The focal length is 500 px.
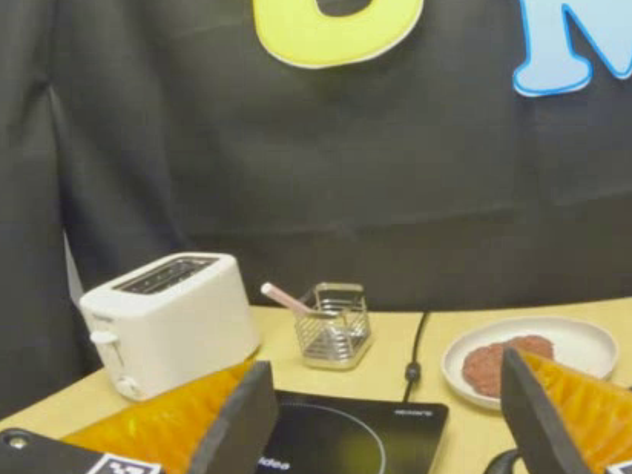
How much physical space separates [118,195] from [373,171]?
57.9cm

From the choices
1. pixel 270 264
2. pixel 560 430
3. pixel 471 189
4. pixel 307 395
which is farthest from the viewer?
pixel 270 264

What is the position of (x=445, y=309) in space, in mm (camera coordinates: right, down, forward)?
(218, 149, 827)

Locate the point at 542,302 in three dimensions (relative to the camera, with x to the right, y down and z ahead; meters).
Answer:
(0.367, 0.141, 0.755)

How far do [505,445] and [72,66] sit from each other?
1.13 metres

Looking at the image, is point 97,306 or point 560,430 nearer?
point 560,430

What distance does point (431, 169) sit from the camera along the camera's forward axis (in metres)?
0.75

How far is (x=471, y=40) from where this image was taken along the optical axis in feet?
2.17

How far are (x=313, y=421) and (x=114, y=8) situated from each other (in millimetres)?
985

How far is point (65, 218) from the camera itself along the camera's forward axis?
108.5 cm

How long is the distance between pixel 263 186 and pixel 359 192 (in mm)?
180

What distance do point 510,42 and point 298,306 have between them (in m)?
0.54

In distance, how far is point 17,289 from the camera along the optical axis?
0.91 m

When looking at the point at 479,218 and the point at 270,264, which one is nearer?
the point at 479,218

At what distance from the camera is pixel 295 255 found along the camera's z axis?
0.90 metres

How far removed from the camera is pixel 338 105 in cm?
77.3

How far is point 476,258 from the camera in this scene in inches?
30.50

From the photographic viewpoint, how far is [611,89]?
0.60 metres

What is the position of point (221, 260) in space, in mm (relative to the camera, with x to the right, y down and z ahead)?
(-142, 43, 731)

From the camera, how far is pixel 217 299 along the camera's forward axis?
2.244ft

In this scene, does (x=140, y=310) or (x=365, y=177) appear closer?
(x=140, y=310)

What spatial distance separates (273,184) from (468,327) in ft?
1.41

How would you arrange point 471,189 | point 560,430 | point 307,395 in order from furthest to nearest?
point 471,189 > point 307,395 > point 560,430
